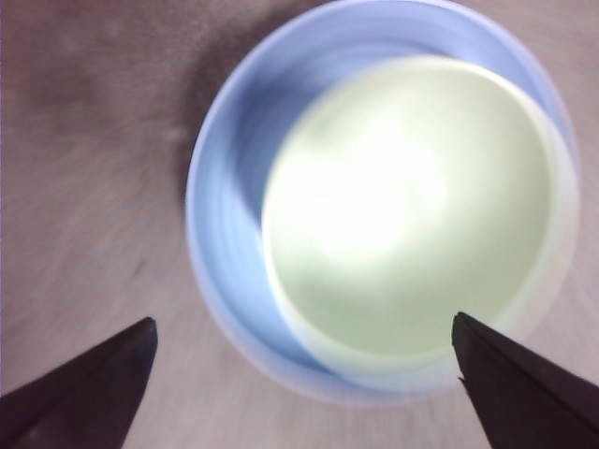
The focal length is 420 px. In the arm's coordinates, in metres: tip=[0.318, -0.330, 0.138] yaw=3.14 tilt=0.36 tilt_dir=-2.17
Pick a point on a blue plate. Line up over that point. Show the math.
Blue plate: at (340, 37)
Going straight down, the gripper lands at: (281, 287)
Gap right in the image ≈ 0.033 m
Gap up in the image ≈ 0.113 m
Image right, in the arm's axes = (cos(yaw), sin(yaw)) = (cos(3.14), sin(3.14)) = (-1.000, 0.002)
Image up, in the arm's axes = (-sin(yaw), cos(yaw)) = (-0.002, -1.000)
Move = gap right × image right + gap up × image up = 0.033 × (-1.000, 0.002) + 0.113 × (-0.002, -1.000) = (-0.033, -0.113) m
New position = tip + move = (0.318, -0.330) + (-0.033, -0.113) = (0.285, -0.443) m
Length of the move = √((-0.033)² + (-0.113)²) = 0.118 m
Lined up before moving (within 0.02 m)? 0.118 ≥ 0.02, so no
